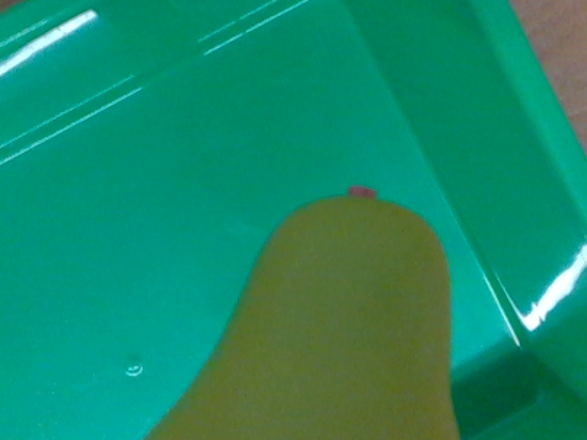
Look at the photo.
<question>How far into the scene is the point at (428,245), counting from the camera? Use millimetres. No need to be exact. Just the number.</question>
<answer>141</answer>
<question>Find the distance between the point at (42,128) and the camera. Use millimetres. No need to be exact. Just the number.</question>
<answer>410</answer>
<question>Ranking the point at (328,146) and the point at (557,114) by distance from the camera, which comes out farther?</question>
<answer>point at (328,146)</answer>
<question>Estimate depth: the point at (181,28). Use millimetres. No need to be exact. Just the number.</question>
<answer>391</answer>
<question>how far away is the point at (328,146) from the point at (181,28)
Use millimetres. No need to be exact. Just the number.</question>
<answer>87</answer>
